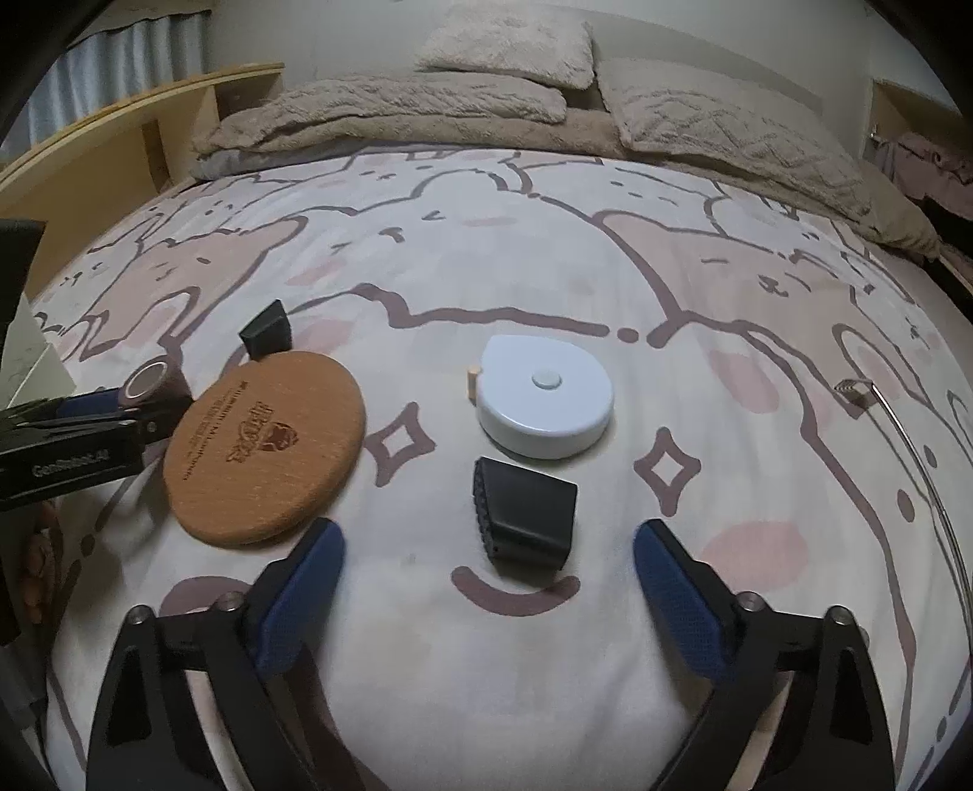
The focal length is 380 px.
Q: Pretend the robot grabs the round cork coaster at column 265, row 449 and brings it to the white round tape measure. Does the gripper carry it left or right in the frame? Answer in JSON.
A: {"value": "right"}
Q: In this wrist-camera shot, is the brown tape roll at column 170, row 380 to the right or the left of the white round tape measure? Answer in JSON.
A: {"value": "left"}
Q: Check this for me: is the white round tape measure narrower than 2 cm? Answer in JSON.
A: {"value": false}
